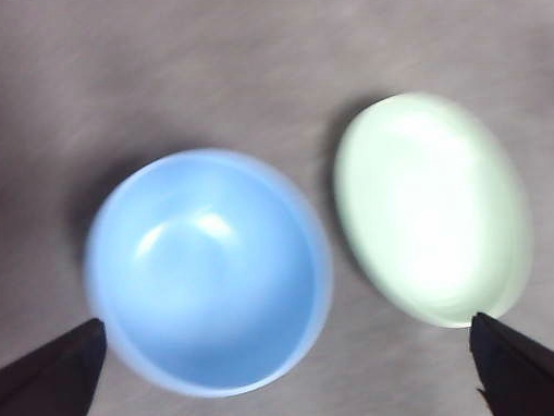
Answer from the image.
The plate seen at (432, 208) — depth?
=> It's roughly 0.439m from the lens.
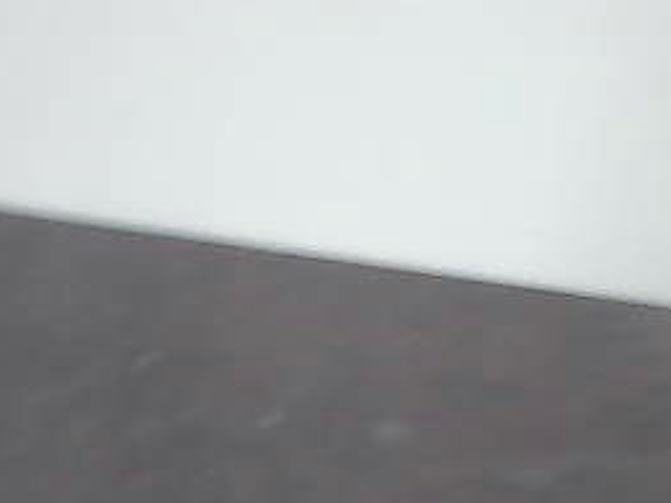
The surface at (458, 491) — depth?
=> It's roughly 0.583m from the lens.
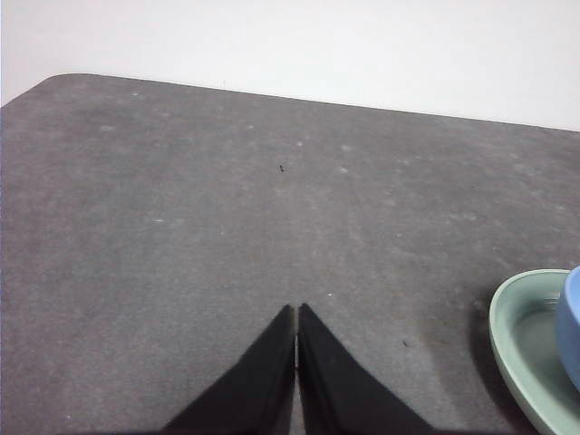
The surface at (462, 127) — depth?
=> It's roughly 0.706m from the lens.
